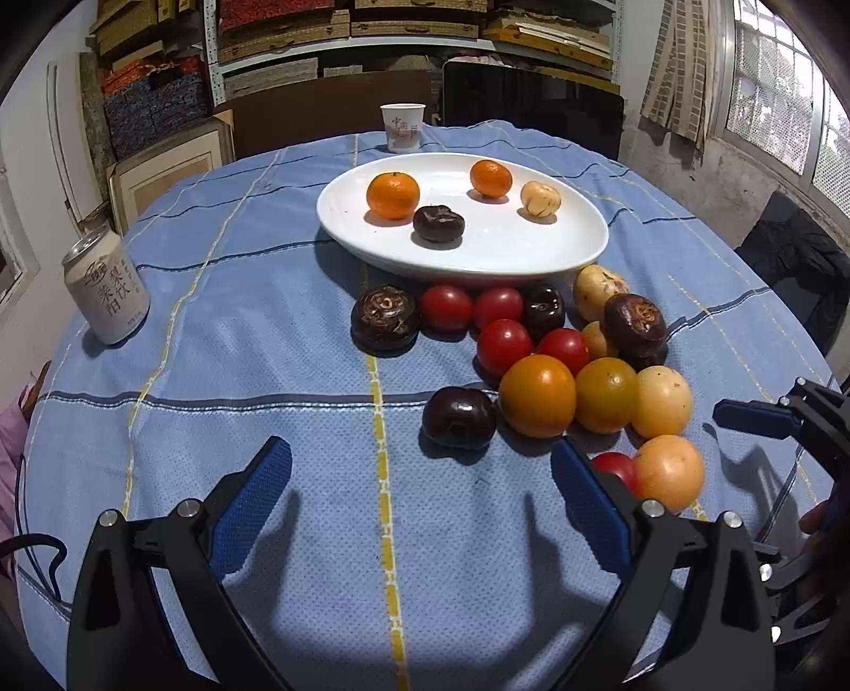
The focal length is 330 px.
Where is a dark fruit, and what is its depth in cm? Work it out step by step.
Pixel: (460, 418)
Endpoints: (422, 415), (496, 421)
Span in pixels = √((496 - 422)² + (421 - 415)²) = 74 px
Real span ≈ 3.3 cm
Distance = focal length × real span / span in pixels = 330 × 3.3 / 74 = 14.7 cm
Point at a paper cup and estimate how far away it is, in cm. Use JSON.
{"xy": [402, 126], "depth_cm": 43.2}
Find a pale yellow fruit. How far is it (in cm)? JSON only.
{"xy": [541, 198], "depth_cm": 26.8}
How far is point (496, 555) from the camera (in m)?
0.114
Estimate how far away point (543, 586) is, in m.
0.103
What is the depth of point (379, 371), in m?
0.180
